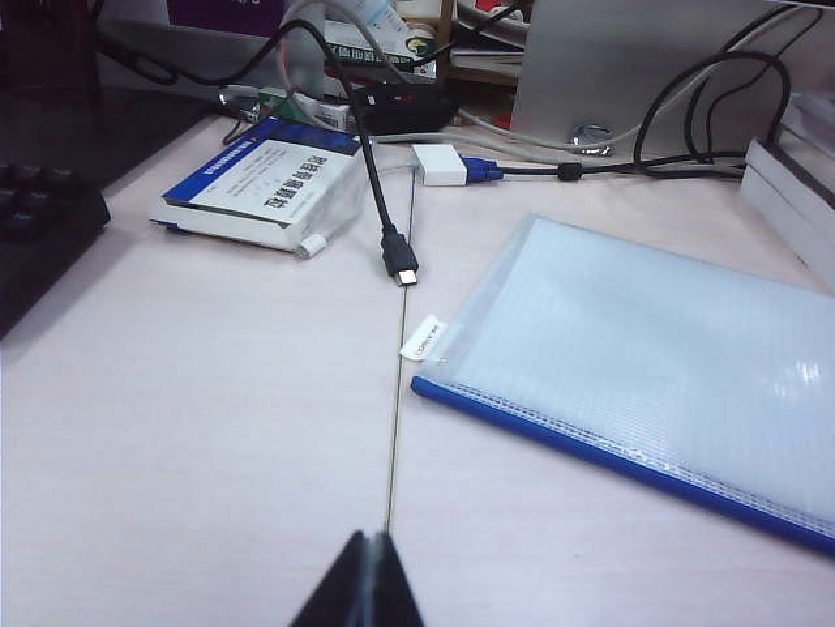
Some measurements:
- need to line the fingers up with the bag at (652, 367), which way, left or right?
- For the bag at (652, 367), it's right.
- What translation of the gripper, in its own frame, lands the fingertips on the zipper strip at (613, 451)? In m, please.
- Using the gripper's own axes, the move from the fingertips to the zipper strip at (613, 451) is 0.10 meters right, 0.11 meters down and 0.15 meters forward.
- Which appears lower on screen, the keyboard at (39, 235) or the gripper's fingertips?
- The gripper's fingertips are lower in the picture.
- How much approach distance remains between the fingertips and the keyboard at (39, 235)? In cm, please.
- Approx. 25 centimeters.
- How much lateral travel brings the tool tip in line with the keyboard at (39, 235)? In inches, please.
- That's 8 inches left.
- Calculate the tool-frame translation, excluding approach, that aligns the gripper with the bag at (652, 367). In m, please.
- To center the bag at (652, 367) on the tool axis, the gripper moves 0.14 meters right and 0.12 meters down.
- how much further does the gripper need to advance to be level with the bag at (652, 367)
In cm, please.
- 22 centimeters or so.
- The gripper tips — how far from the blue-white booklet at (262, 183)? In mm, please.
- About 380 millimeters straight-line.
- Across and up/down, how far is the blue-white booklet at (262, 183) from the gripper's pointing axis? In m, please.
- The gripper should go 0.12 meters left and 0.05 meters down.
